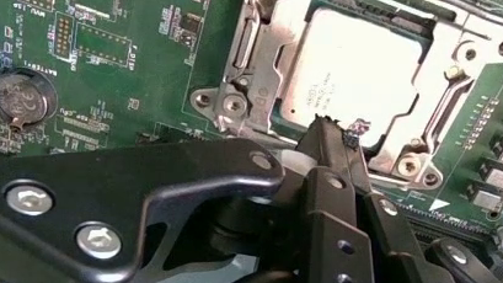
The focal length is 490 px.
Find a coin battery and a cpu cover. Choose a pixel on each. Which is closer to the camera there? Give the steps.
Coin battery: at (23, 96), depth ≈ 18.3 cm
Cpu cover: at (265, 25), depth ≈ 16.2 cm
Compare the depths: 16.2 < 18.3
Answer: cpu cover
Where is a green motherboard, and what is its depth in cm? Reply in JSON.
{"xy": [134, 23], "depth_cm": 17.1}
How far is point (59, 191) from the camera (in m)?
0.077
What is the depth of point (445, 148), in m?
0.186
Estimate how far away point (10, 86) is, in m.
0.181
